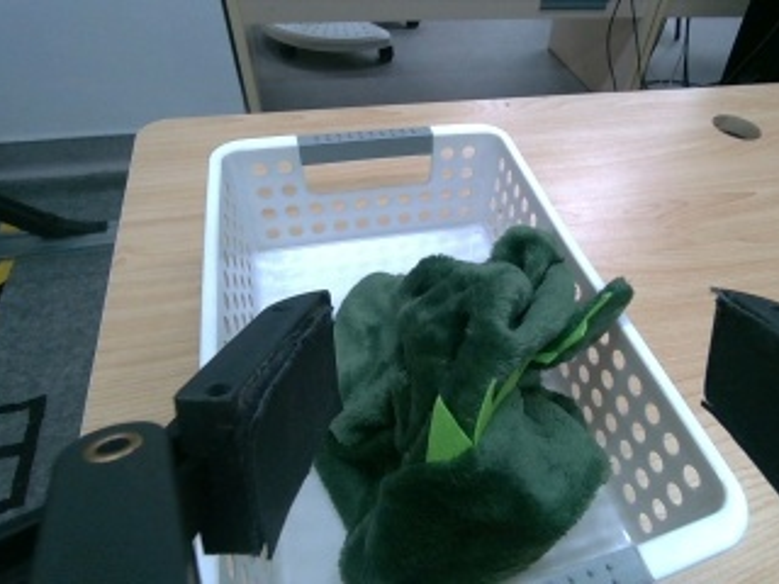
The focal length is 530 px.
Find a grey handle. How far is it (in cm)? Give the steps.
Position in the image: (344, 147)
Opposite edges: (300, 150), (431, 139)
Span in the image = √((431 − 300)² + (150 − 139)²) = 131 px
Physical span ≈ 7.7 cm
Depth = focal length × physical span / span in the image = 530 × 7.7 / 131 = 31.2 cm
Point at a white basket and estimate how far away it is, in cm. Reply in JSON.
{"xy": [298, 239], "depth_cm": 33.8}
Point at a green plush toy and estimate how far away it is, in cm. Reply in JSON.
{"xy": [461, 461], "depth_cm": 15.4}
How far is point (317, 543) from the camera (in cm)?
22.4
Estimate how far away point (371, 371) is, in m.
0.226
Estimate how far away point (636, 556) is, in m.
0.162
